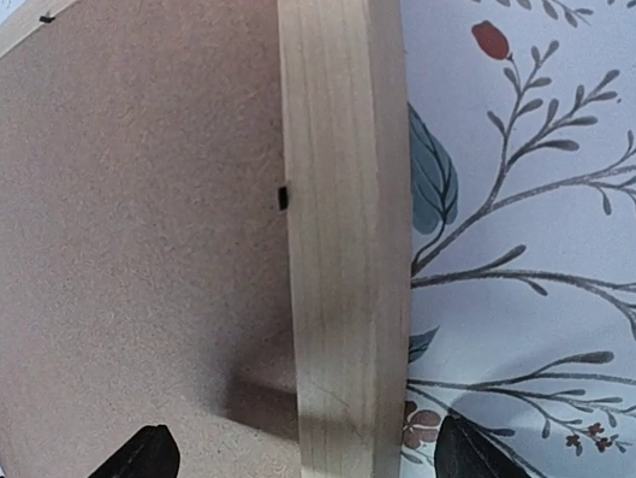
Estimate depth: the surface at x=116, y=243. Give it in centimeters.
Approximately 13.2 centimeters.
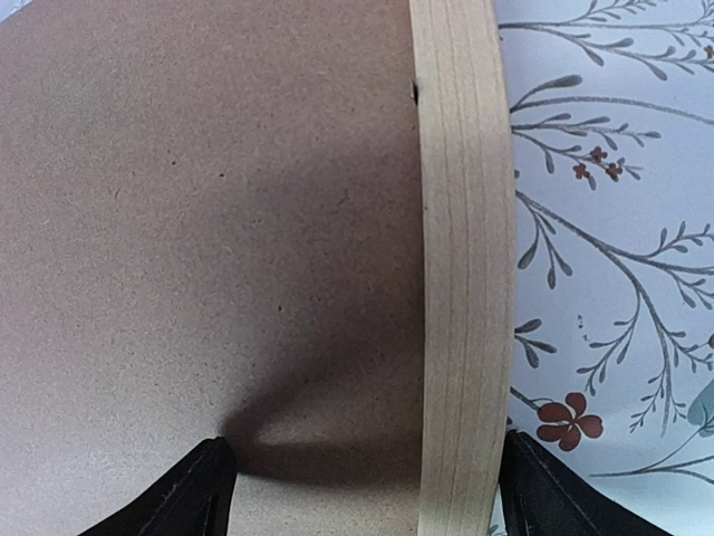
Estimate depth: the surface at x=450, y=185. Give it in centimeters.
Approximately 8.3 centimeters.
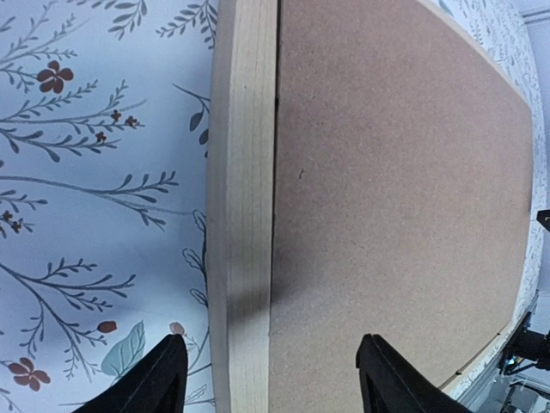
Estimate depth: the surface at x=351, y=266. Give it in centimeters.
Approximately 12.7 centimeters.
